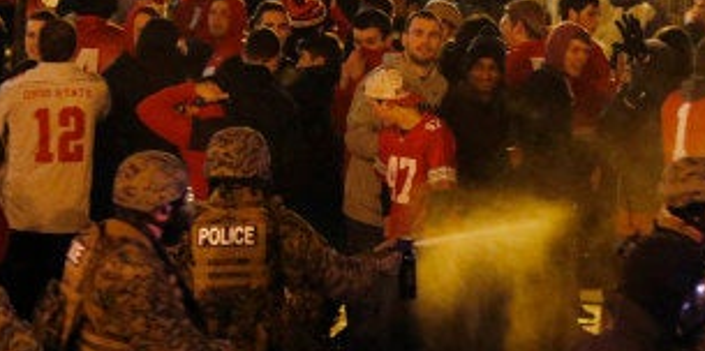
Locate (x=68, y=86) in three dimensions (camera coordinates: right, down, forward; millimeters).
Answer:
(-1403, -439, 12774)

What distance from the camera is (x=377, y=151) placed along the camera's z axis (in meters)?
13.3

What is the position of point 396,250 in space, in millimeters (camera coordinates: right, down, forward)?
(177, 302, 10395)

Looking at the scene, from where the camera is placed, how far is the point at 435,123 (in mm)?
12927

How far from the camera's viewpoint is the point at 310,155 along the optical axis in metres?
13.8

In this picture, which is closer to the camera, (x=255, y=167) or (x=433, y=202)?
(x=255, y=167)

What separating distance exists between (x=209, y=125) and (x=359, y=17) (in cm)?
242

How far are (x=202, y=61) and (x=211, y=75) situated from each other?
1.37 m

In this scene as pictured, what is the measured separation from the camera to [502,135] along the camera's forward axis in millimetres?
13669

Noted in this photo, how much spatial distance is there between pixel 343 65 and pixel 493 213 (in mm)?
1623

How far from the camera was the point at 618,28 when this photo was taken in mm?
17125

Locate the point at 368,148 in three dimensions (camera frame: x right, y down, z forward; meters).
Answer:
(0.08, -0.14, 13.47)

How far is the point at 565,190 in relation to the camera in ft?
46.0

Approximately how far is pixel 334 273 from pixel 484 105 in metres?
3.83

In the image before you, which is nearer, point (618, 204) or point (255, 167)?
point (255, 167)

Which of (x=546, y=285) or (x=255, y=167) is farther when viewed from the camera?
(x=546, y=285)

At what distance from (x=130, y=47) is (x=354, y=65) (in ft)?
4.18

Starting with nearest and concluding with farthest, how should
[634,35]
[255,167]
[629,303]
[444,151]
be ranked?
[629,303]
[255,167]
[444,151]
[634,35]

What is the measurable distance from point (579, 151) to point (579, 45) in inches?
35.6

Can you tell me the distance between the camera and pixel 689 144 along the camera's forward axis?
13.0 metres

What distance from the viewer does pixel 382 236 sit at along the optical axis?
45.1ft

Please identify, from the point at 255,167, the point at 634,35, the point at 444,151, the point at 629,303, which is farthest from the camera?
the point at 634,35

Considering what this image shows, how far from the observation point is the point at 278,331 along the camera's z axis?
9.88m
